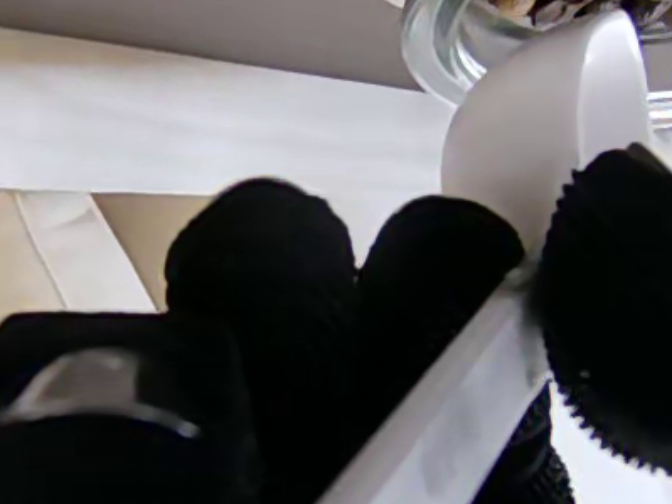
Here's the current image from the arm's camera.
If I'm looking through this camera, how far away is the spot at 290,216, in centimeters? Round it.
Looks like 10 cm.

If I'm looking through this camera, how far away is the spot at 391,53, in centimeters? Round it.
Looks like 46 cm.

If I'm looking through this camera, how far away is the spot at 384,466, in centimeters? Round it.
Looks like 8 cm.

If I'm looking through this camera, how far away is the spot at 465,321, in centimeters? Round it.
Looks like 10 cm.

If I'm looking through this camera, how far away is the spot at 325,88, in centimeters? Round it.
Looks like 47 cm.

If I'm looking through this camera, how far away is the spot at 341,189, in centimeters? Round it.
Looks like 45 cm.

